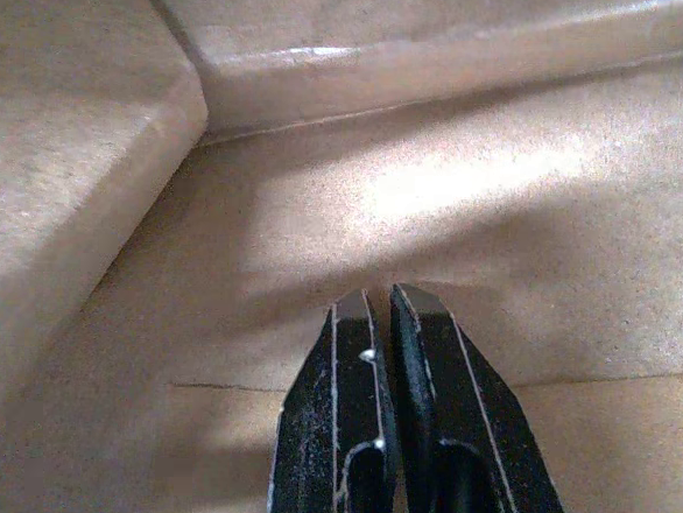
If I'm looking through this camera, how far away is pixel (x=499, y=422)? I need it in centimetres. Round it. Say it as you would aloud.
Seven centimetres
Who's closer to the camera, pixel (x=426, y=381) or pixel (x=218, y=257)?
Pixel (x=426, y=381)
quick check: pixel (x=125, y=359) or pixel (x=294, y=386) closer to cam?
Pixel (x=294, y=386)
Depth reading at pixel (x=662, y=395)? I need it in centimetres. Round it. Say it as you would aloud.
Nine centimetres
